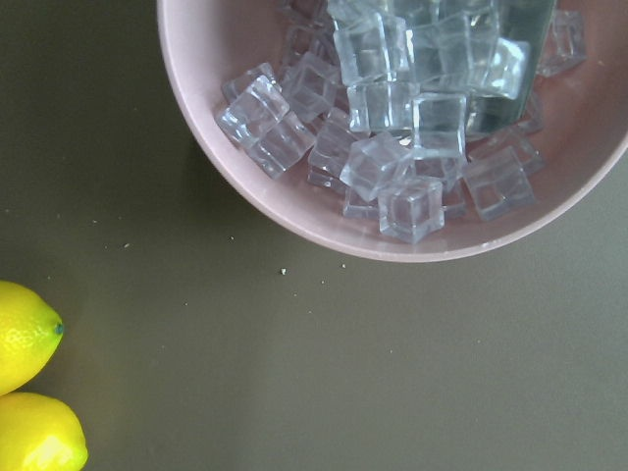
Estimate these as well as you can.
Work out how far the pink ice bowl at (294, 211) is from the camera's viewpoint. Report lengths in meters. ~0.20 meters
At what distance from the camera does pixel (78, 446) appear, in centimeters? ~26 centimeters
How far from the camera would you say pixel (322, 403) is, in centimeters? ~29 centimeters
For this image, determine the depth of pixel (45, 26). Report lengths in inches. ~11 inches
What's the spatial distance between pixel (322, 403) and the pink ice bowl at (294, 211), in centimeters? ~15 centimeters
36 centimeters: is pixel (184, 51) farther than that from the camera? No
